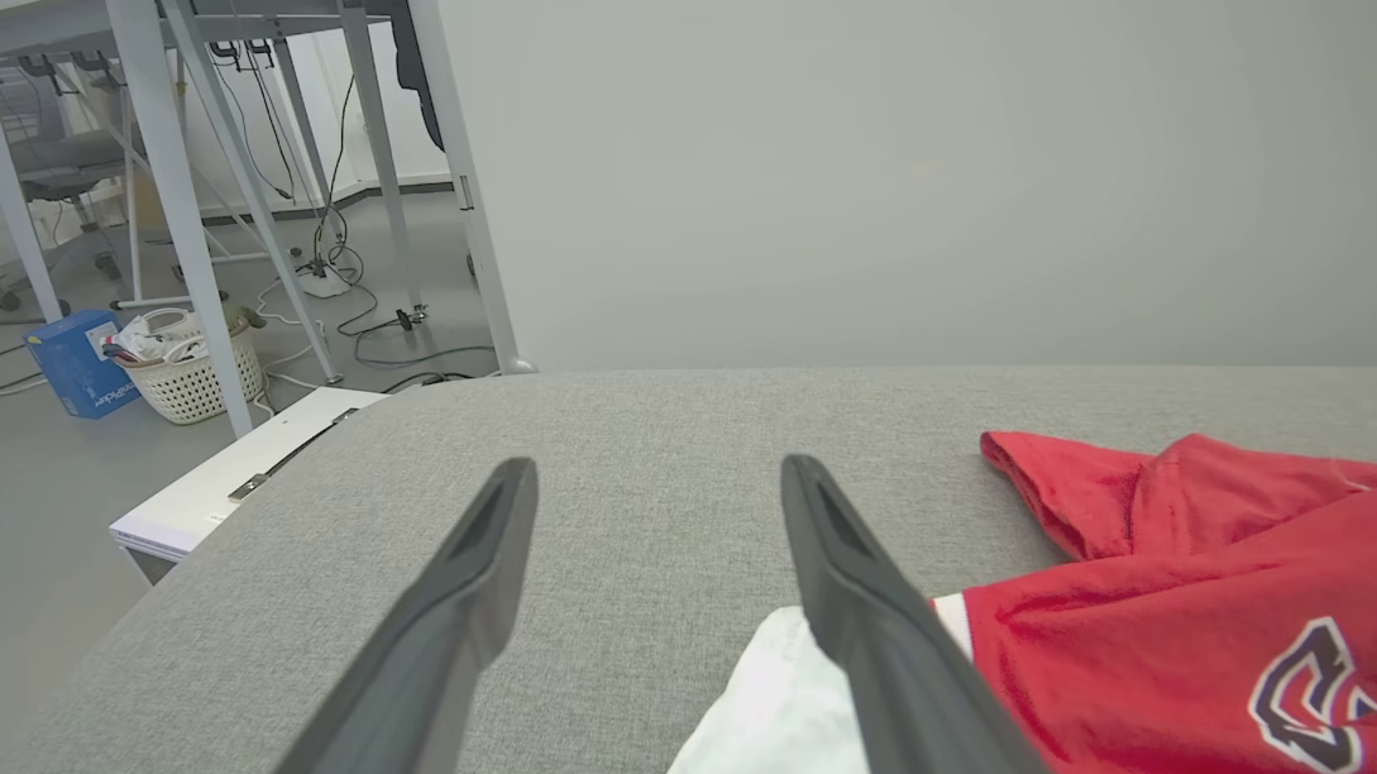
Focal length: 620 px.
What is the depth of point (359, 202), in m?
2.799
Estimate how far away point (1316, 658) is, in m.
0.170
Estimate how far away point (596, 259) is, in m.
0.650
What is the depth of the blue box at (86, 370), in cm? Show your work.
Actual span ~ 20.9 cm
Opposite edges: (64, 319), (105, 413)
Apparent span = sqrt((105 - 64)**2 + (413 - 319)**2) = 103 px
Depth = focal length * actual span / apparent span = 620 * 20.9 / 103 = 125.8 cm
